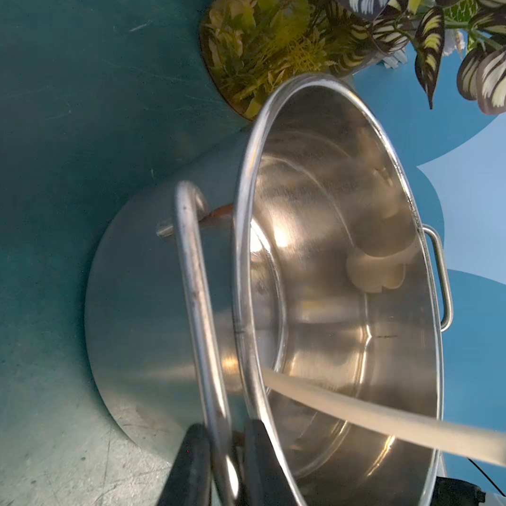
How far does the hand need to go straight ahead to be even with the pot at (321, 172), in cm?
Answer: Approx. 20.8 cm.
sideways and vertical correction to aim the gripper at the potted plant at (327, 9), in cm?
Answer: Right by 8.7 cm / up by 12.9 cm.
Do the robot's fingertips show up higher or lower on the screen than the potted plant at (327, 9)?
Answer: Lower.
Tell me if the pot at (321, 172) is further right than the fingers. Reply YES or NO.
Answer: YES.
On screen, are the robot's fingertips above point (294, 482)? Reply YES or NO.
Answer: YES.
